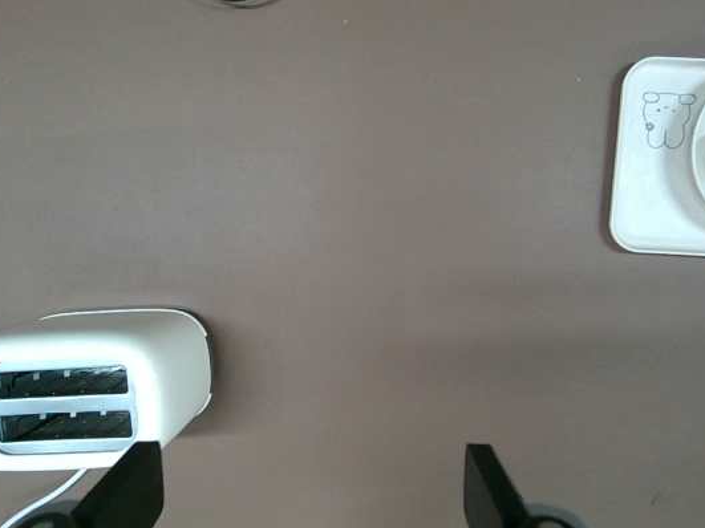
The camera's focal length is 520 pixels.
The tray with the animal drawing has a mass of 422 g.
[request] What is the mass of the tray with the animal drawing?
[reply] The tray with the animal drawing has a mass of 422 g.
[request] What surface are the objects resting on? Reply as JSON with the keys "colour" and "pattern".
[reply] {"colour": "greyish brown", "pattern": "plain"}
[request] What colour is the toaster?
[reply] The toaster is white.
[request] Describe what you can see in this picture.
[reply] You are looking down at a plain surface with a two-slot toaster at the left, part of a tray with a cartoon animal drawing at the right, and two dark gripper fingers at the bottom edge.
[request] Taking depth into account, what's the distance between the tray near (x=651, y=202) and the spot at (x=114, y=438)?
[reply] 0.639 m
